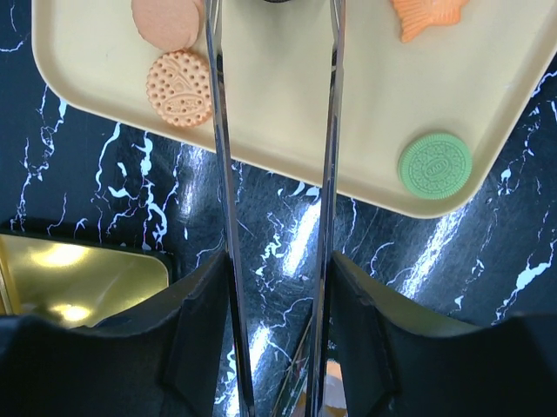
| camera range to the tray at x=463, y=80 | 20.7 cm |
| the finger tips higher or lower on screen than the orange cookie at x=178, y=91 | Lower |
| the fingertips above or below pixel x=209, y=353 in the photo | Above |
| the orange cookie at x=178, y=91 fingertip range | 13.7 cm |
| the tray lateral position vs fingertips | Right 11.4 cm |
